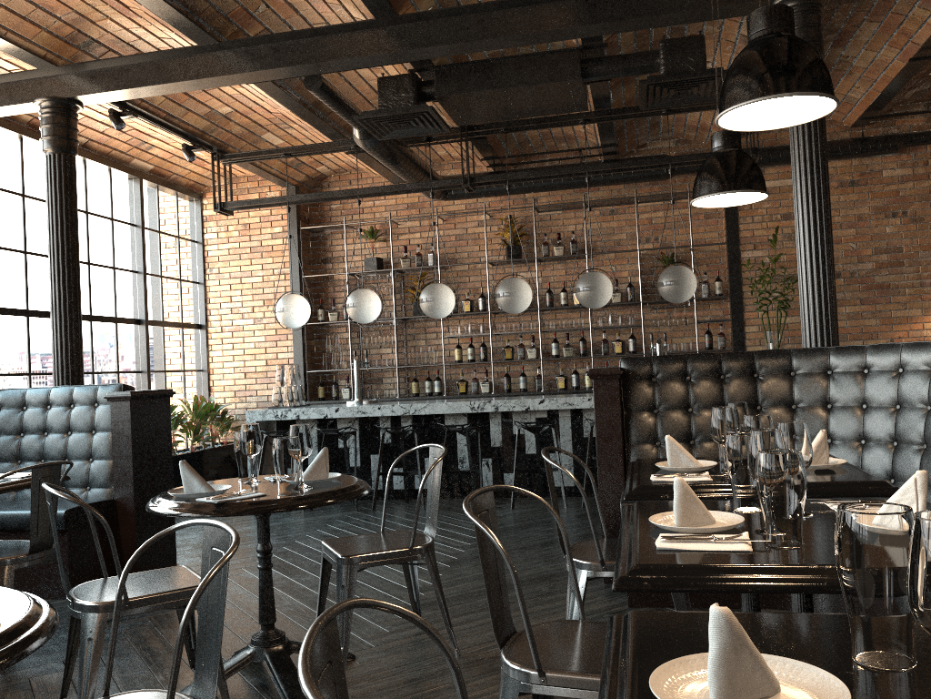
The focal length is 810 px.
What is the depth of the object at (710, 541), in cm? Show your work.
Opposite edges: (655, 541), (752, 541)
Real size ≈ 22.0 cm
Size in the image = 752 - 655 = 97 px
Depth = focal length * real size / size in the image = 810 * 22.0 / 97 = 183.7 cm
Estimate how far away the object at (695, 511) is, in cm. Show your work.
Opposite edges: (673, 479), (743, 524)
Real size ≈ 21.1 cm
Size in the image = sqrt((743 - 673)^2 + (524 - 479)^2) = 83 px
Depth = focal length * real size / size in the image = 810 * 21.1 / 83 = 205.9 cm
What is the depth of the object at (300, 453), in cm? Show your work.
Opposite edges: (301, 425), (301, 492)
Real size ≈ 25.8 cm
Size in the image = 492 - 425 = 67 px
Depth = focal length * real size / size in the image = 810 * 25.8 / 67 = 311.9 cm
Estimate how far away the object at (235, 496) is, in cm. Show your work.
Opposite edges: (196, 501), (262, 492)
Real size ≈ 24.3 cm
Size in the image = sqrt((262 - 196)^2 + (501 - 492)^2) = 67 px
Depth = focal length * real size / size in the image = 810 * 24.3 / 67 = 293.8 cm
